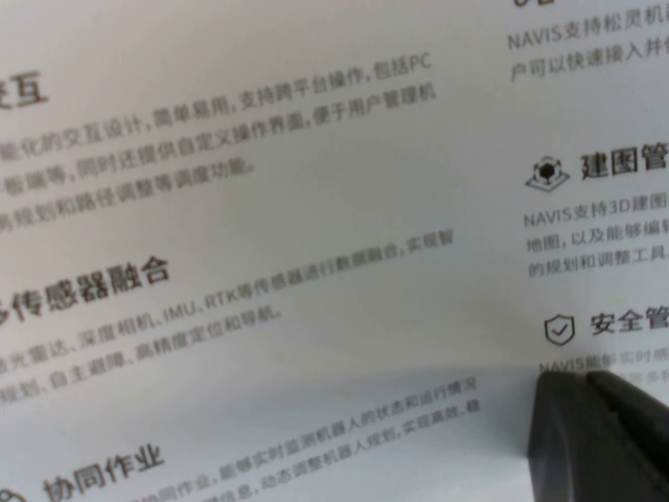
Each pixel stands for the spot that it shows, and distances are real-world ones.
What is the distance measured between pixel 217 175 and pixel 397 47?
3.2cm

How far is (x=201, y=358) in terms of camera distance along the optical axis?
0.320 ft

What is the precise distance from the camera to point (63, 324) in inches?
3.63

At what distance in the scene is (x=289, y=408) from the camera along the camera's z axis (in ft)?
0.34

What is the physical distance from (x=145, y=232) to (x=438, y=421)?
0.191 ft

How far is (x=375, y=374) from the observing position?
104 millimetres

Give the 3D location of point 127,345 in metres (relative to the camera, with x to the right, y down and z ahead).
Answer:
(-0.030, 0.013, 0.095)

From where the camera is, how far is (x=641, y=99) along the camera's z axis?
10.0 cm

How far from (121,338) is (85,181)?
0.02 metres

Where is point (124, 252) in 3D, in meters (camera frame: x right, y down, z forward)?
(-0.030, -0.001, 0.091)

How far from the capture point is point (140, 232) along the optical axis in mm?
91

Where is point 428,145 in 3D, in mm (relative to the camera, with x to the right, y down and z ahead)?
(15, -17, 96)

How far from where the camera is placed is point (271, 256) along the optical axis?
96 mm

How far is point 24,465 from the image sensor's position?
9.6cm

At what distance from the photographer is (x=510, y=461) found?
4.51 inches

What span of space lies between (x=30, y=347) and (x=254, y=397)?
0.03 metres

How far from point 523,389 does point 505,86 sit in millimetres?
52

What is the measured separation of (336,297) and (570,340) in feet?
0.14
